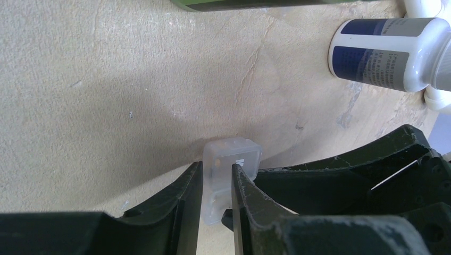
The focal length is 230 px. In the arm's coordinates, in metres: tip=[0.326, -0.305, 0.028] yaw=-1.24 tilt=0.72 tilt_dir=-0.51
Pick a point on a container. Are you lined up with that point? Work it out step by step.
Container: at (390, 52)
Going straight down, the gripper lands at: (212, 162)
Error right in the image: about 0.120 m
Error up in the image: about 0.070 m
Image right, in the arm's axes = (cos(yaw), sin(yaw)) = (cos(-1.24), sin(-1.24)) = (0.325, -0.946)
Image up, in the arm's axes = (-sin(yaw), cos(yaw)) = (0.946, 0.325)
Move = error right * image right + error up * image up = 0.120 * (0.325, -0.946) + 0.070 * (0.946, 0.325) = (0.105, -0.091) m
New position = tip + move = (0.326, -0.305) + (0.105, -0.091) = (0.431, -0.396) m
Length of the move = sqrt(0.105^2 + (-0.091)^2) = 0.139 m
Lined up (within 0.02 m)? 0.139 >= 0.02, so no
